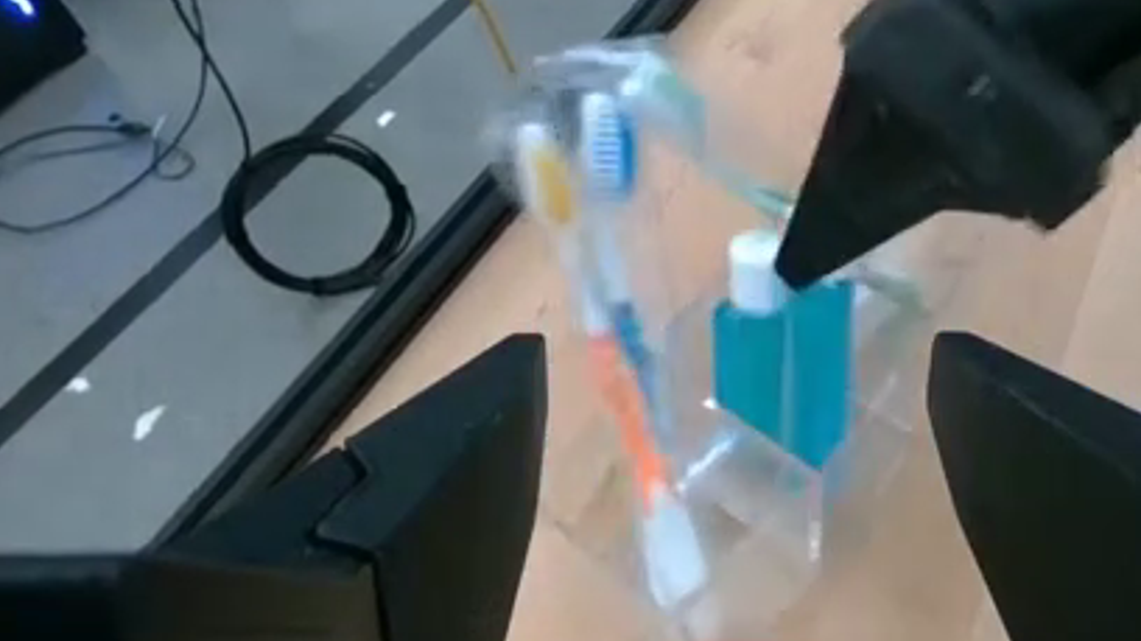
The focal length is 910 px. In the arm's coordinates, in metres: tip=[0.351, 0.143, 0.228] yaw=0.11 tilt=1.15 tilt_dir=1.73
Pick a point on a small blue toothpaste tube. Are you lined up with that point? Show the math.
Small blue toothpaste tube: at (784, 365)
Spot straight below the gripper: below the picture
Gap right in the picture ≈ 0.013 m
Gap up in the picture ≈ 0.103 m
Picture right, in the arm's axes = (cos(yaw), sin(yaw)) = (cos(0.11), sin(0.11)) = (0.994, 0.110)
Picture up, in the arm's axes = (-sin(yaw), cos(yaw)) = (-0.110, 0.994)
Move = gap right × picture right + gap up × picture up = 0.013 × (0.994, 0.110) + 0.103 × (-0.110, 0.994) = (0.002, 0.104) m
New position = tip + move = (0.351, 0.143) + (0.002, 0.104) = (0.353, 0.247) m
Length of the move = √(0.002² + 0.104²) = 0.104 m
Lined up (within 0.02 m)? 0.104 ≥ 0.02, so no
